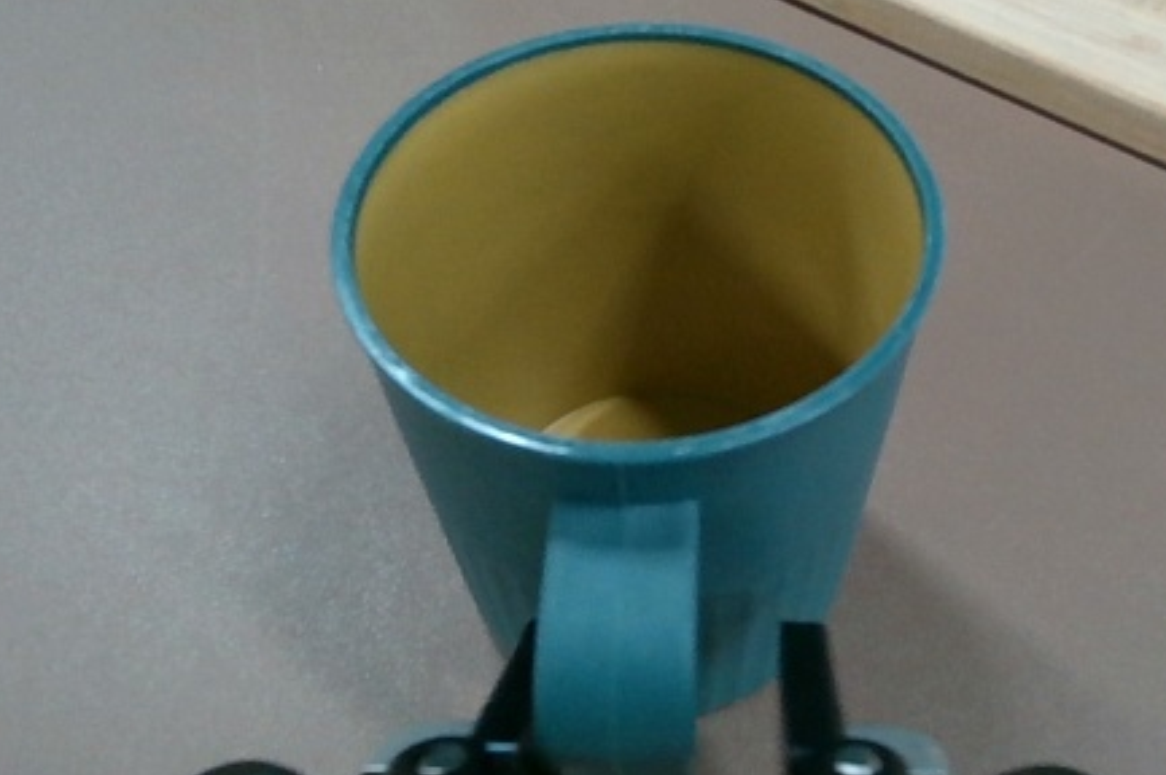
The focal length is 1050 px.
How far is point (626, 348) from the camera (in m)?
0.222
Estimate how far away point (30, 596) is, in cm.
20.4
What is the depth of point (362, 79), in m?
0.315
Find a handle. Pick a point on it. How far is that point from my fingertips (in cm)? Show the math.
Where the fingertips would meet: at (675, 721), depth ≈ 16.4 cm
Handle: at (618, 692), depth ≈ 11.4 cm
Forward = object depth − fingertip depth = 11.4 − 16.4 = -5.0 cm
Right of the fingertips ≈ -0.3 cm
Down from the fingertips ≈ -2.2 cm
Straight-line distance = √(forward² + right² + down²) = √((-5.0)² + (-0.3)² + (-2.2)²) = 5.5 cm
